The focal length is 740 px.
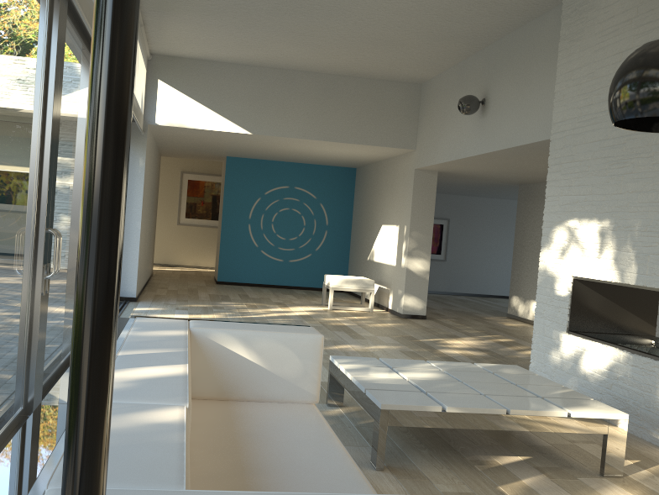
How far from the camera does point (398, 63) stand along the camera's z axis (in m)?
8.65

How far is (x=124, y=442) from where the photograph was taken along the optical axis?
134cm

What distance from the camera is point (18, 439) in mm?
1333

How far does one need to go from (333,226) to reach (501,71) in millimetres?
6191

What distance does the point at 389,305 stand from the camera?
34.3ft

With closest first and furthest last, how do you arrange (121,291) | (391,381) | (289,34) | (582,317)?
(391,381) → (582,317) → (289,34) → (121,291)

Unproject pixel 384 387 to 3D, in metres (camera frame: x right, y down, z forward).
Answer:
(0.28, 0.70, 3.73)

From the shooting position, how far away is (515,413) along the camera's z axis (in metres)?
3.49

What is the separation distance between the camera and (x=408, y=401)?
3472 millimetres

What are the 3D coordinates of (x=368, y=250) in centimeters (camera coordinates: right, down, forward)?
(61, 4, 1186)

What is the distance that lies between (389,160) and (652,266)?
6798mm

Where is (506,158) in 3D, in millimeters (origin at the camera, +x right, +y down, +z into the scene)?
(1824, -918, 7775)

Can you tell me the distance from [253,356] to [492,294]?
12.4 metres

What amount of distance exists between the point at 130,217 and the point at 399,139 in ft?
11.7

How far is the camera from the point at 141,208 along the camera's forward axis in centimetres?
910

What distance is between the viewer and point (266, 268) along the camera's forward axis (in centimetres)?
1288

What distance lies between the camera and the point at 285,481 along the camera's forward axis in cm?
203

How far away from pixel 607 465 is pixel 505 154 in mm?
4318

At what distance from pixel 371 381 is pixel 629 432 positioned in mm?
1763

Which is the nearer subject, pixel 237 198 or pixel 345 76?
pixel 345 76

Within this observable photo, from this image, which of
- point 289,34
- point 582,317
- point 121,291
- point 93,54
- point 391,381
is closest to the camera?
point 93,54

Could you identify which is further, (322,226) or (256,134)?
(322,226)

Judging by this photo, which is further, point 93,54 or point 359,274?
point 359,274
